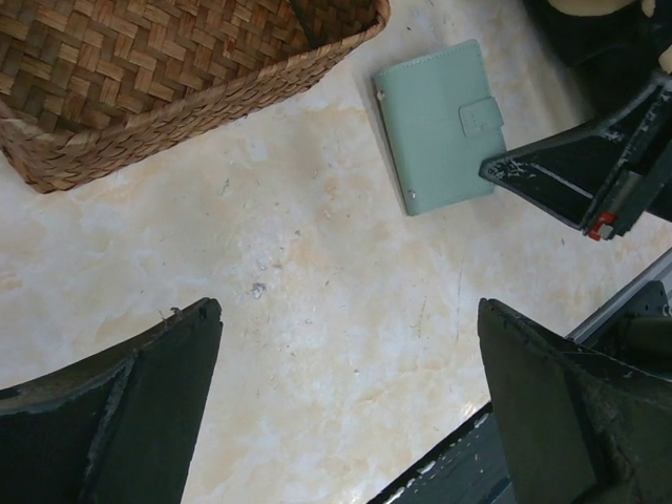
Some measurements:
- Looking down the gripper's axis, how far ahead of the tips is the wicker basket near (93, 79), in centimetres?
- 13.5cm
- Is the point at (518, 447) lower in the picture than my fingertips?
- yes
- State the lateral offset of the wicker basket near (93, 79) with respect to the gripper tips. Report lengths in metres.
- 0.130m to the left
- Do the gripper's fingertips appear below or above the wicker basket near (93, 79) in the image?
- below
